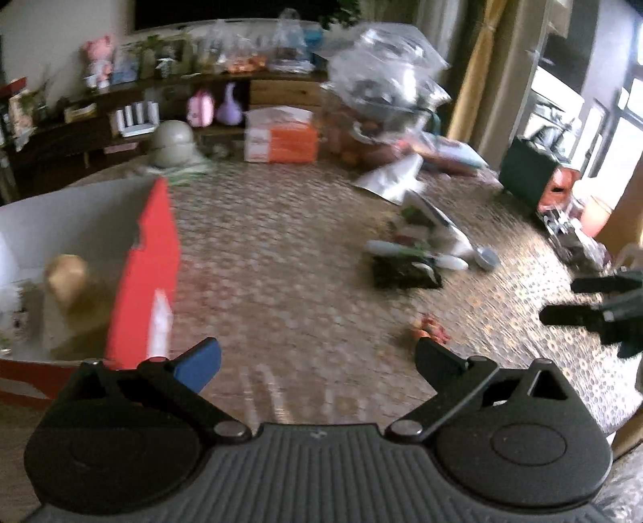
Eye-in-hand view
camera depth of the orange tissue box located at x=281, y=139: 507 mm
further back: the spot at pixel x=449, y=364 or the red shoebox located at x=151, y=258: the red shoebox located at x=151, y=258
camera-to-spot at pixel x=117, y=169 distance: 488 mm
